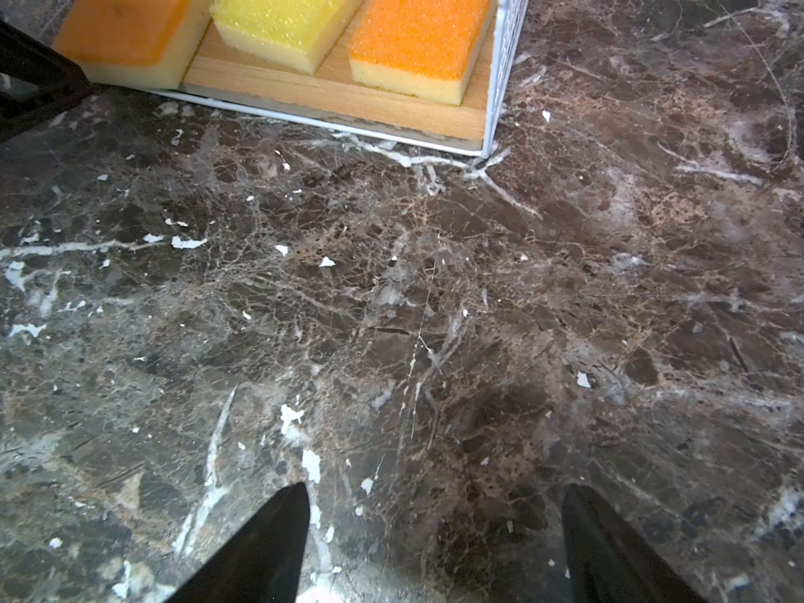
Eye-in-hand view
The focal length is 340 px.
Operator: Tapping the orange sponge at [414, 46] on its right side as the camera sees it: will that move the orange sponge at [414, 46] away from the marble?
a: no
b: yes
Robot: a
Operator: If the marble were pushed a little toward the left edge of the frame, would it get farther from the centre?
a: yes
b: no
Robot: a
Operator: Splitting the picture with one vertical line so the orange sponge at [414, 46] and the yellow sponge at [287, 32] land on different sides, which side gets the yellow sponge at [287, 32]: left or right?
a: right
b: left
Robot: b
